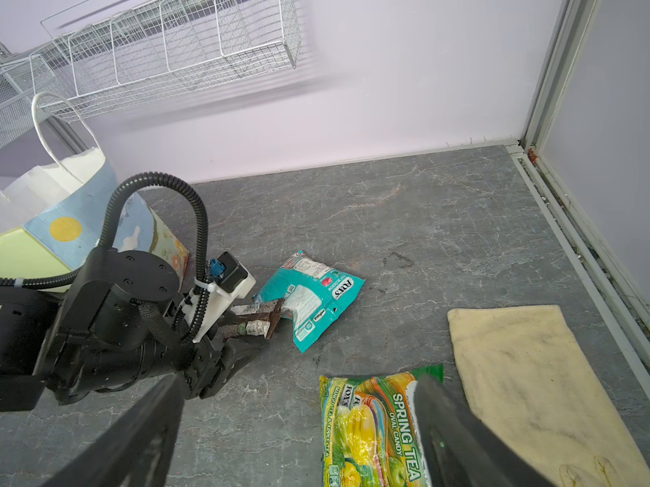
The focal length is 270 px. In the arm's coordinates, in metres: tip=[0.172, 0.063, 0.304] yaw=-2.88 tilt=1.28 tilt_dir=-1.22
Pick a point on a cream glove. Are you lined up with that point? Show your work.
Cream glove: pixel (528, 380)
Going straight down, the gripper lands: below the picture
Offset right in the picture: about 0.196 m
Offset up in the picture: about 0.081 m
Picture right, in the arm's axes = (cos(yaw), sin(yaw)) = (cos(-2.88), sin(-2.88)) = (-0.966, -0.259)
Picture up, in the arm's axes = (-sin(yaw), cos(yaw)) = (0.259, -0.966)
Move = offset right * picture right + offset up * picture up = 0.196 * (-0.966, -0.259) + 0.081 * (0.259, -0.966) = (-0.168, -0.129) m
Goal = tip + move = (0.172, 0.063) + (-0.168, -0.129) = (0.004, -0.066) m
Length of the move = sqrt((-0.168)^2 + (-0.129)^2) = 0.212 m
Lined up (within 0.02 m)? 0.212 >= 0.02, so no
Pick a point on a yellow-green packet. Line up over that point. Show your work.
Yellow-green packet: pixel (371, 425)
Going straight down, the gripper lands: below the picture
Offset right in the picture: about 0.015 m
Offset up in the picture: about 0.046 m
Picture right, in the arm's axes = (cos(yaw), sin(yaw)) = (cos(-2.88), sin(-2.88)) = (-0.966, -0.259)
Picture up, in the arm's axes = (-sin(yaw), cos(yaw)) = (0.259, -0.966)
Move = offset right * picture right + offset up * picture up = 0.015 * (-0.966, -0.259) + 0.046 * (0.259, -0.966) = (-0.003, -0.048) m
Goal = tip + move = (0.172, 0.063) + (-0.003, -0.048) = (0.169, 0.015) m
Length of the move = sqrt((-0.003)^2 + (-0.048)^2) = 0.048 m
Lined up to begin with (within 0.02 m)? 0.048 >= 0.02, so no
